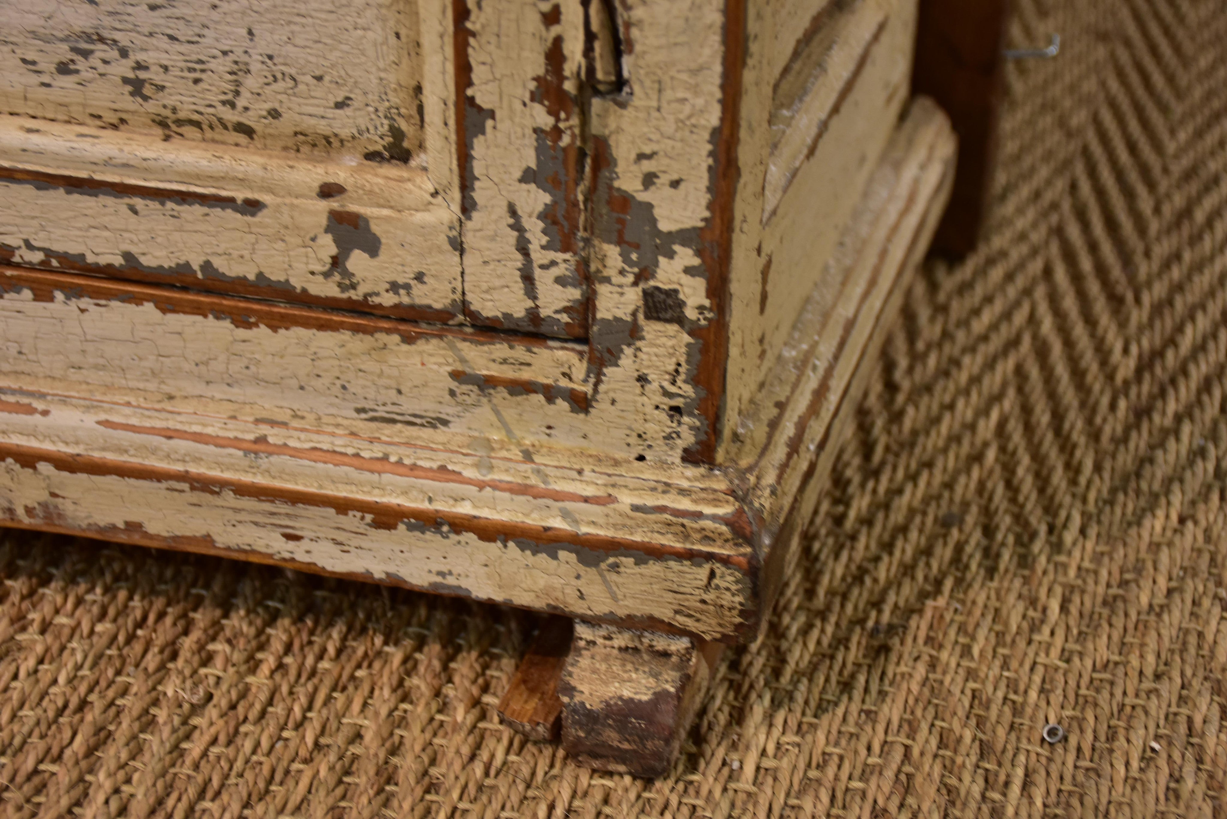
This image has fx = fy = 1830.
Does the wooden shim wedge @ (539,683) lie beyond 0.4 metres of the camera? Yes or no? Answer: Yes.
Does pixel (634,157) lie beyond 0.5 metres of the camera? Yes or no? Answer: Yes.
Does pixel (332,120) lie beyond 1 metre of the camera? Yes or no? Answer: No.
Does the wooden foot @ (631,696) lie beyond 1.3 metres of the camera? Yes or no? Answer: No.
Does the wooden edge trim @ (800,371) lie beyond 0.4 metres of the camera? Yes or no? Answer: Yes.
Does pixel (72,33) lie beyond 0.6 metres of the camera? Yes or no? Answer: Yes.
